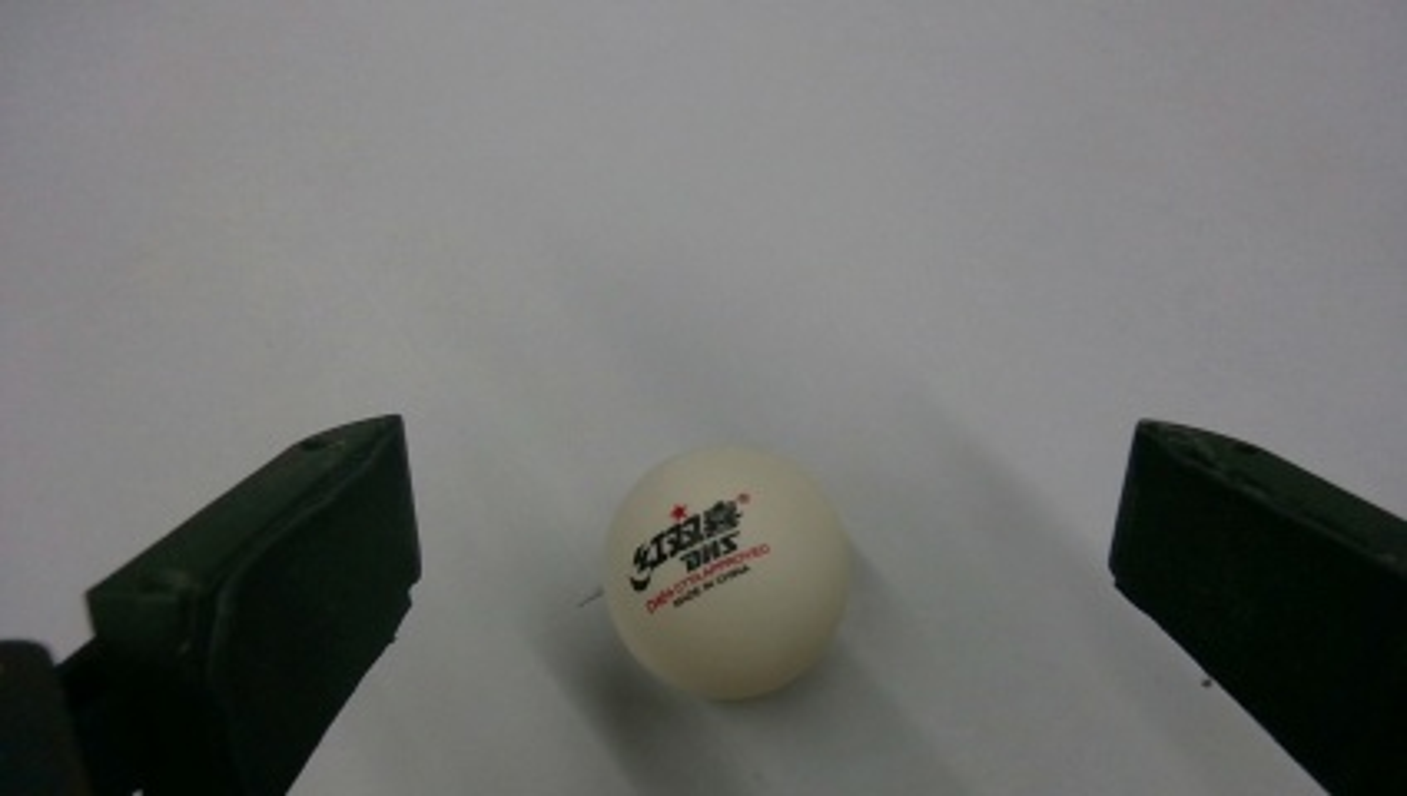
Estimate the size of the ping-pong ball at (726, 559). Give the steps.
Real span ≈ 3.6 cm
Opposite edges: (726, 449), (726, 698)
Span in the image = 698 - 449 = 249 px
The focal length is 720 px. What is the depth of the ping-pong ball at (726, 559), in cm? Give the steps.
Distance = focal length × real span / span in the image = 720 × 3.6 / 249 = 10.4 cm
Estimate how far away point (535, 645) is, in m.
0.128
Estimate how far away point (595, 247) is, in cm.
17.2
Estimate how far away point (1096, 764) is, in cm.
12.6
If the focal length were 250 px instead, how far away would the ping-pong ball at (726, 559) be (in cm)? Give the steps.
Distance = focal length × real span / span in the image = 250 × 3.6 / 249 = 3.6 cm
